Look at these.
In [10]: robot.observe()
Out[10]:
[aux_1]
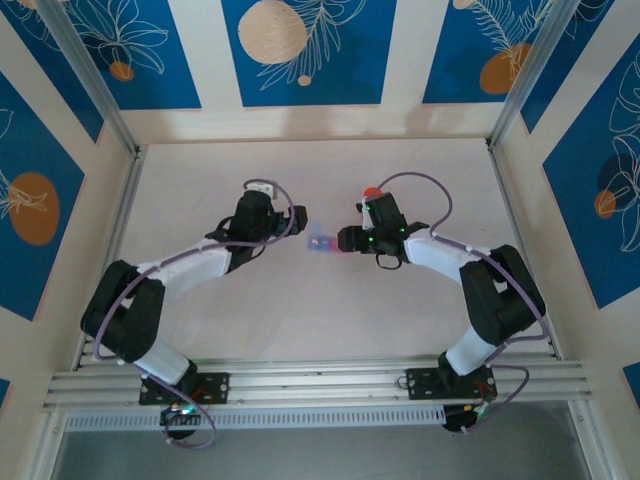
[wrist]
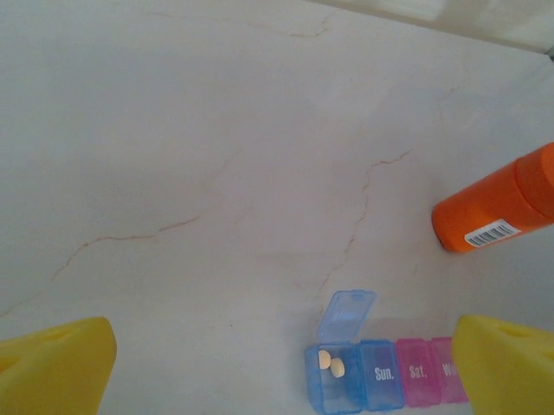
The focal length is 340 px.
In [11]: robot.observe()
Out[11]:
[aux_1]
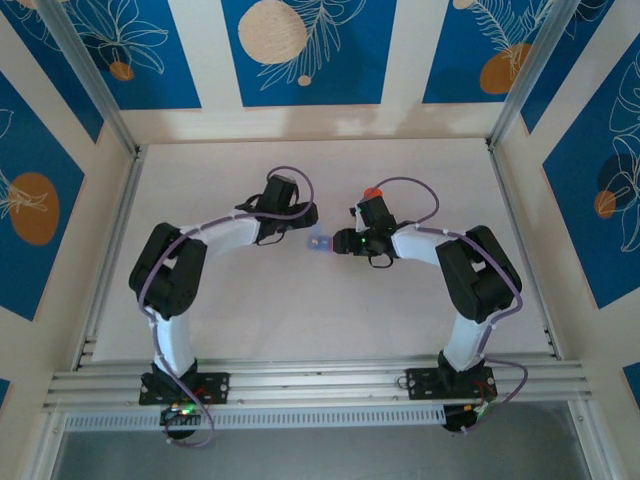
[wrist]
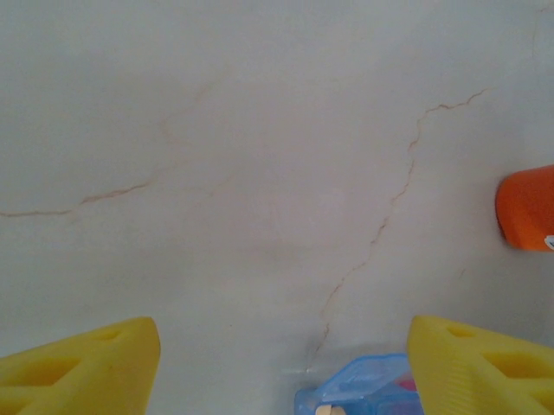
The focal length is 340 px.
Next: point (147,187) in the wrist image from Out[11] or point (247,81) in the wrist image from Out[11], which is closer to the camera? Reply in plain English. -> Point (147,187) in the wrist image from Out[11] and point (247,81) in the wrist image from Out[11] differ in depth, and the closer of them is point (147,187) in the wrist image from Out[11].
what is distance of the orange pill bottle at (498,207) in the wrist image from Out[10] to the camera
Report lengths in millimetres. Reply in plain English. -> The estimated depth of the orange pill bottle at (498,207) in the wrist image from Out[10] from the camera is 246 mm.
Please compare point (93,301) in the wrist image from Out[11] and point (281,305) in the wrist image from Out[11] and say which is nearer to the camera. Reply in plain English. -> Weighing point (93,301) in the wrist image from Out[11] against point (281,305) in the wrist image from Out[11] for camera distance, the nearer is point (93,301) in the wrist image from Out[11].
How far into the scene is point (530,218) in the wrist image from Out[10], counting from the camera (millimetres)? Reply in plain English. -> The camera sees point (530,218) in the wrist image from Out[10] at a depth of 231 mm.
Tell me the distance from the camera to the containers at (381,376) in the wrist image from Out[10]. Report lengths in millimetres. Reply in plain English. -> Looking through the camera, the containers at (381,376) in the wrist image from Out[10] is about 206 mm away.
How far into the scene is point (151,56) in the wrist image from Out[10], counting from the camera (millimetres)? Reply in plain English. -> Point (151,56) in the wrist image from Out[10] lies at roughly 286 mm from the camera.
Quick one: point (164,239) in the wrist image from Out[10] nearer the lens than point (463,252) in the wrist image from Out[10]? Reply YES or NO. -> YES.
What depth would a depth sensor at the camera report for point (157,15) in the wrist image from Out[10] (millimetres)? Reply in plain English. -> From the lens, point (157,15) in the wrist image from Out[10] is about 309 mm away.
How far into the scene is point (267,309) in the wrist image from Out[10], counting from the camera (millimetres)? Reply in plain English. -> From where the picture was taken, point (267,309) in the wrist image from Out[10] is about 224 mm away.
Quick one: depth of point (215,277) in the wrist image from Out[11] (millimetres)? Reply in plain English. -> The depth of point (215,277) in the wrist image from Out[11] is 150 mm.
